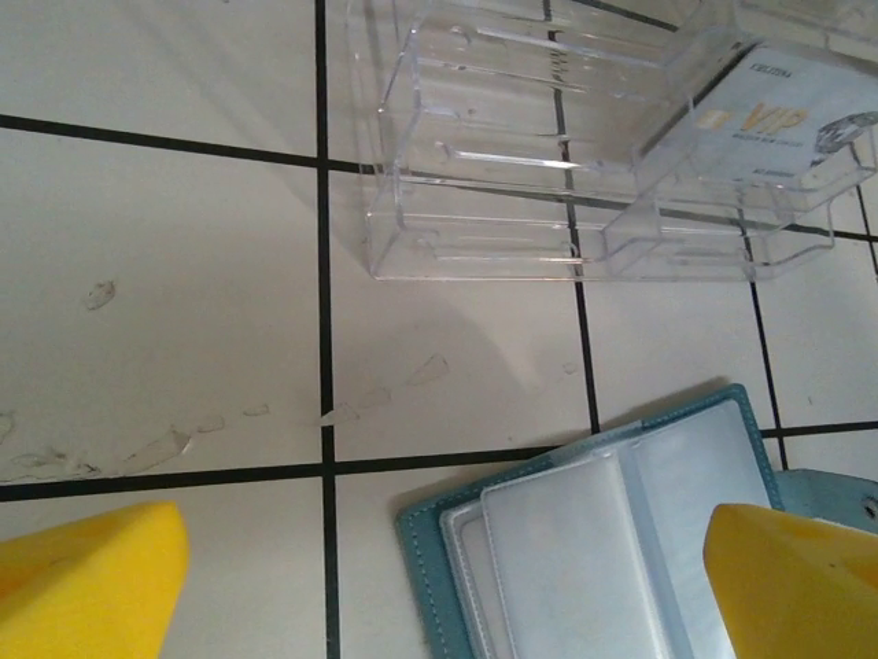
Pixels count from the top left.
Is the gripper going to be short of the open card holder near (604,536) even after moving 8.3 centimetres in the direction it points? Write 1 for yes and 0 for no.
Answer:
0
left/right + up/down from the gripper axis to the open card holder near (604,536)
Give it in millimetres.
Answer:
55 millimetres to the right and 71 millimetres down
